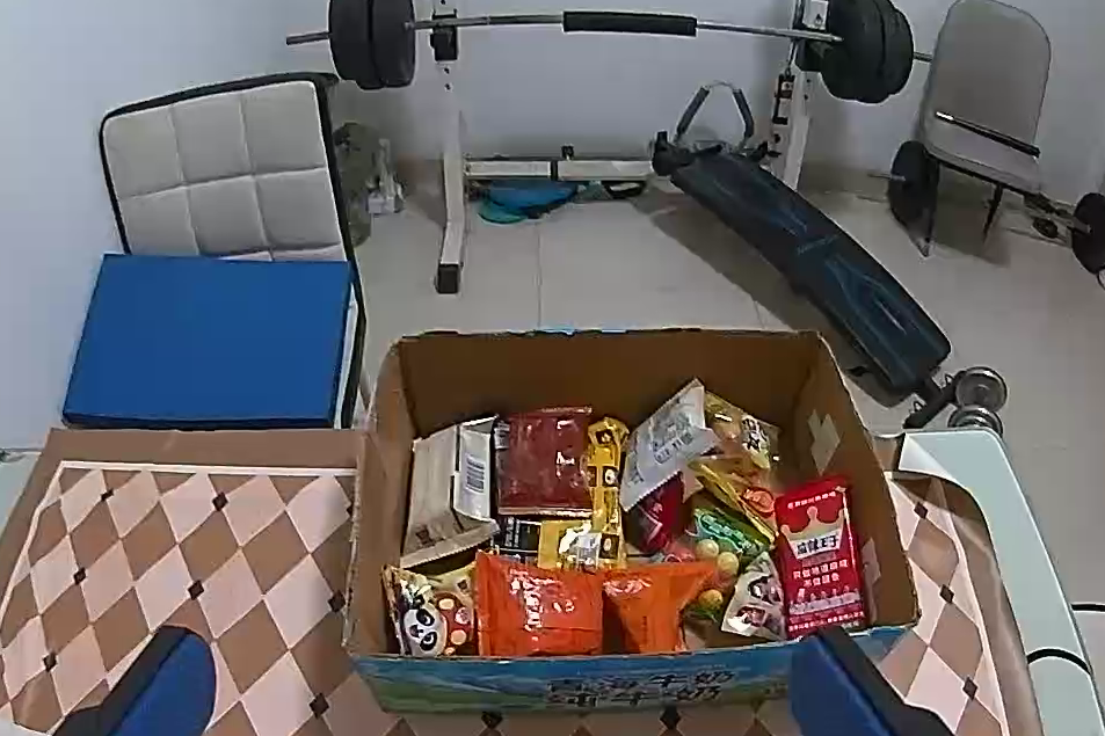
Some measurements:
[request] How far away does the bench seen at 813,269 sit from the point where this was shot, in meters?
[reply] roughly 1.653 meters
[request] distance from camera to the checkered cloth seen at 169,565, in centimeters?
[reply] roughly 53.1 centimeters
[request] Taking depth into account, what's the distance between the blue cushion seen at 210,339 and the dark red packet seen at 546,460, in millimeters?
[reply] roughly 700 millimeters
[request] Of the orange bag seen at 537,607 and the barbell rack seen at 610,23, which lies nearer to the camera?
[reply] the orange bag
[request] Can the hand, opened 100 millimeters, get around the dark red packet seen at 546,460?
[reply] yes
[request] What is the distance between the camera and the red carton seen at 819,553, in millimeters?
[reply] roughly 453 millimeters
